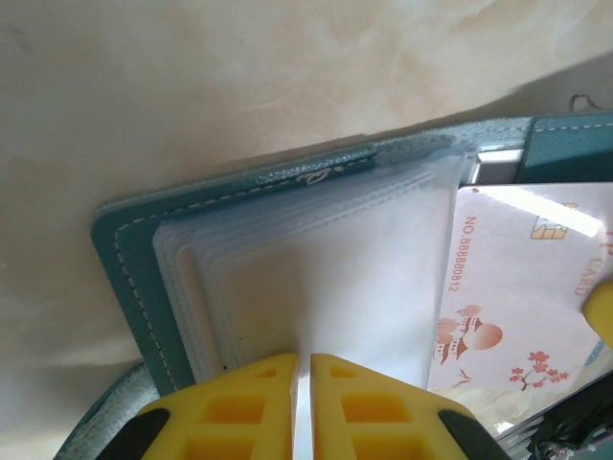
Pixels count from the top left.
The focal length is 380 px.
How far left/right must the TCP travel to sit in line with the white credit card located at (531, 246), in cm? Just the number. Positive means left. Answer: -6.1
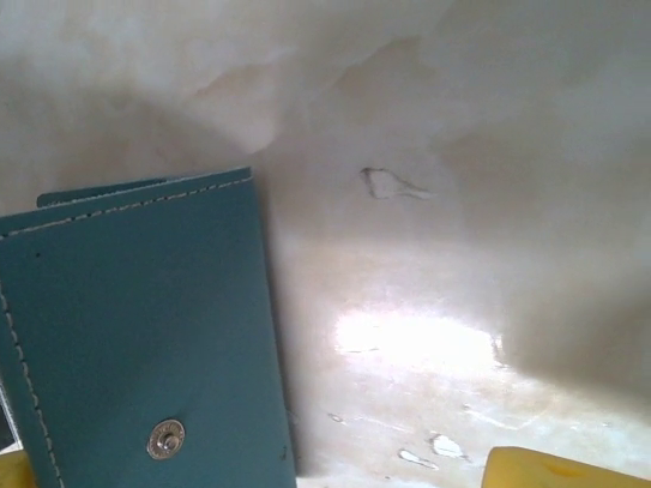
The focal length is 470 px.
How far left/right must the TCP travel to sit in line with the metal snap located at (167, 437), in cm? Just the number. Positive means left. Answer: +2.3
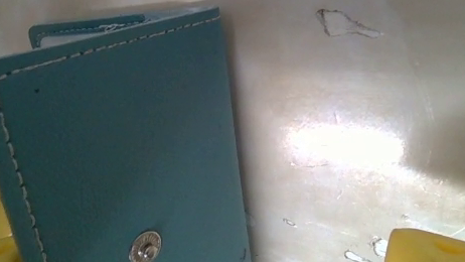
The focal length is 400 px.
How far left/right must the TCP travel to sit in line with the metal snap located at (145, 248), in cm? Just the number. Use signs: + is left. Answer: +2.0
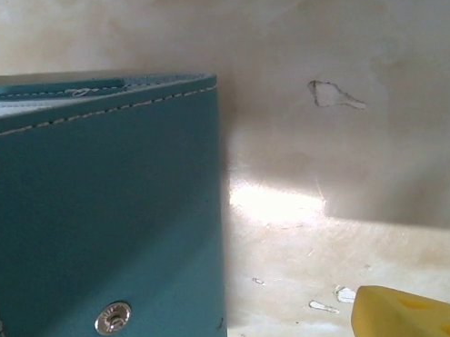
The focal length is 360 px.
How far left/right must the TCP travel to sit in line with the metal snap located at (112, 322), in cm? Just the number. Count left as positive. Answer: +2.1
